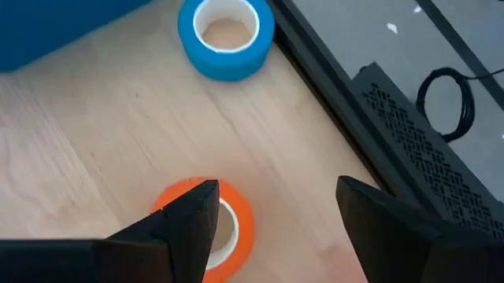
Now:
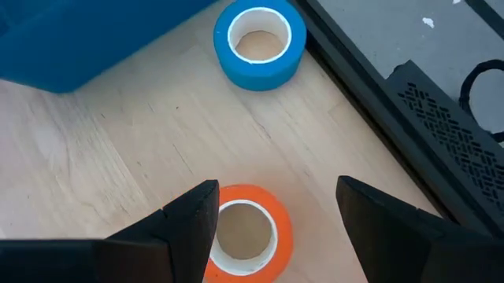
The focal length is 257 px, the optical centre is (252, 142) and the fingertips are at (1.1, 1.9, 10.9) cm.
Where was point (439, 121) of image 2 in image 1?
[398, 121]
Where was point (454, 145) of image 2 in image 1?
[410, 143]
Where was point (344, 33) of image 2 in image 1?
[313, 30]
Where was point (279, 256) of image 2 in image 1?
[239, 249]
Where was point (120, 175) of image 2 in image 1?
[71, 167]
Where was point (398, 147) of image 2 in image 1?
[358, 143]
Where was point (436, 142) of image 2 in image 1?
[394, 141]
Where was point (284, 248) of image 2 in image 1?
[245, 241]
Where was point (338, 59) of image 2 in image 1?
[306, 55]
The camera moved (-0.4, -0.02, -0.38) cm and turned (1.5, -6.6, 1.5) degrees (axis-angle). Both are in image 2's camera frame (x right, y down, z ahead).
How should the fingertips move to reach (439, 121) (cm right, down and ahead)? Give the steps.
In image 1: (398, 121)
Lens distortion: small
Corrected for the turn = (398, 121) rotated by (-1.5, 6.6, -1.5) degrees = (439, 122)
Parallax in y = 122 - 121 = 1 px, too small to triangulate
Depth: about 17.1 cm
Right of the camera: about 12.6 cm
Down from the camera: about -1.4 cm
From the fingertips = (right, down, depth) - fingertips = (12.6, -1.4, 17.1) - (1.1, 1.9, 10.9) = (11.5, -3.3, 6.2) cm
Between the fingers? no
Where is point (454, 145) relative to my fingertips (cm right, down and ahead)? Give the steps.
In image 1: (410, 143)
Lens distortion: small
Corrected for the turn = (410, 143) rotated by (-1.5, 6.6, -1.5) degrees = (454, 145)
Parallax in x = 454 - 454 = 0 px, too small to triangulate
Depth: about 16.6 cm
Right of the camera: about 13.3 cm
Down from the camera: about 0.2 cm
From the fingertips = (right, down, depth) - fingertips = (13.3, 0.2, 16.6) - (1.1, 1.9, 10.9) = (12.2, -1.7, 5.7) cm
Between the fingers? no
